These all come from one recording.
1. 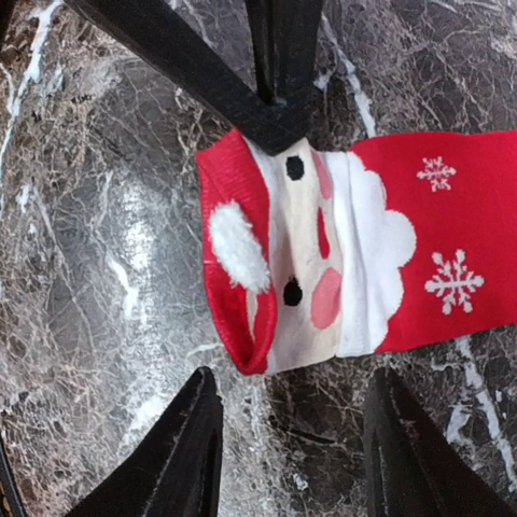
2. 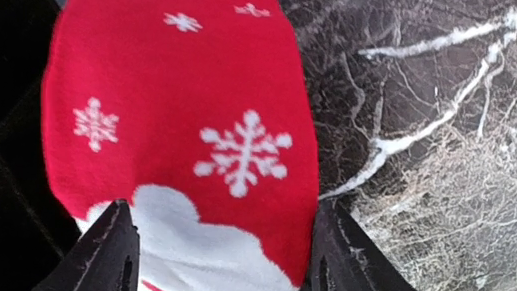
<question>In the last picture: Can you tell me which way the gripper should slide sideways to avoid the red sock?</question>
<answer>right</answer>
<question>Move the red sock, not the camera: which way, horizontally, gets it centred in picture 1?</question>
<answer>left</answer>
